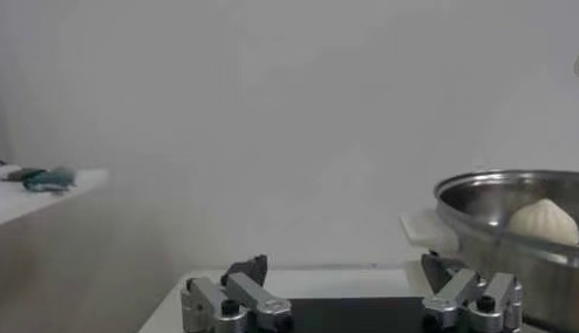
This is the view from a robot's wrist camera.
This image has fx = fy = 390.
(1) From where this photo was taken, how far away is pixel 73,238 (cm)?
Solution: 76.7 cm.
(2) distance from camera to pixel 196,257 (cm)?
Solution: 75.4 cm.
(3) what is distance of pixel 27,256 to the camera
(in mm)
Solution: 781 mm.
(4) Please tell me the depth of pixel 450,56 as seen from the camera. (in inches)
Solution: 24.9 in.
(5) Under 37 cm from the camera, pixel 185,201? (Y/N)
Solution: N.
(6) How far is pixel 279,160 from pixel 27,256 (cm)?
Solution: 52.4 cm.
